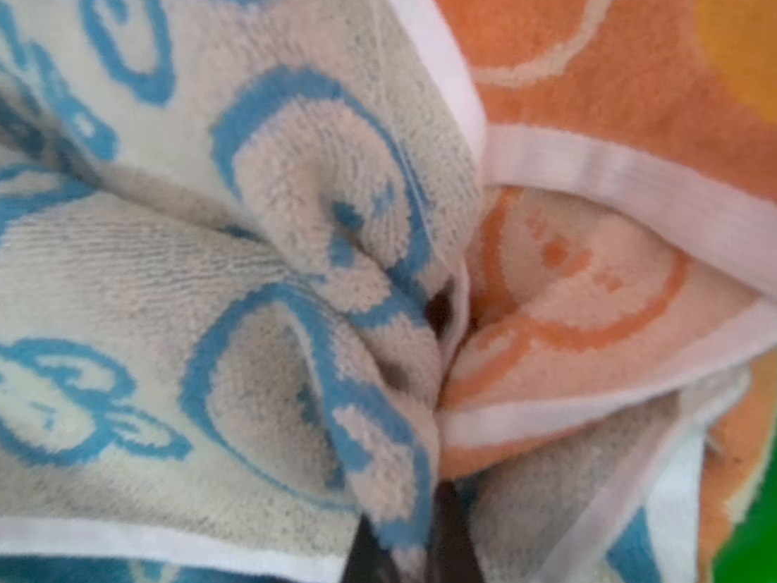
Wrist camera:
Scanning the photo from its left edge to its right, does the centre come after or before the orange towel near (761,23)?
Before
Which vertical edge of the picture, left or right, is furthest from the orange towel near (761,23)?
Left
